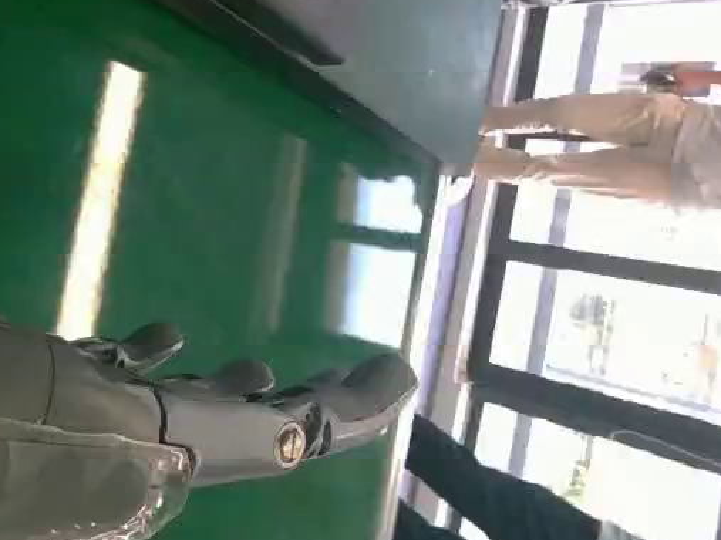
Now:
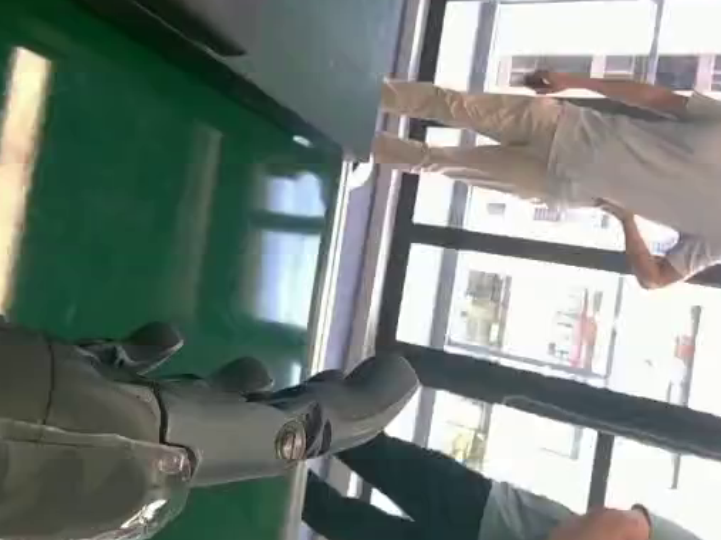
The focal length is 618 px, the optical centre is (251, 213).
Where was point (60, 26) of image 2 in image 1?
[153, 36]
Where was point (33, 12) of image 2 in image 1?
[124, 22]
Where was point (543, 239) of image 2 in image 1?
[655, 260]
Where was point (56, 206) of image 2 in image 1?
[145, 218]
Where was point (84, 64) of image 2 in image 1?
[176, 74]
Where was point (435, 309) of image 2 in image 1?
[533, 331]
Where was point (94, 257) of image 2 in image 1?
[182, 270]
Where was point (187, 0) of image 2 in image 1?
[281, 7]
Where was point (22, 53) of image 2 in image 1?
[117, 66]
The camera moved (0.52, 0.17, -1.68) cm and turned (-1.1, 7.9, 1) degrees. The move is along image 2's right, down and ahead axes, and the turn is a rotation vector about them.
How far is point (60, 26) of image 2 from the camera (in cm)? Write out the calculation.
Match in image 1: (153, 36)
Lens distortion: small
Corrected for the turn = (153, 36) rotated by (1.1, -7.9, -1) degrees = (59, 20)
Shift in y = 20 - 26 = -6 px, too small to triangulate
Depth ≈ 40.4 cm
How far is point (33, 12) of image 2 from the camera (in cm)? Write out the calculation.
Match in image 1: (124, 22)
Lens distortion: small
Corrected for the turn = (124, 22) rotated by (1.1, -7.9, -1) degrees = (27, 4)
Shift in y = 4 - 12 = -8 px, too small to triangulate
Depth ≈ 38.7 cm
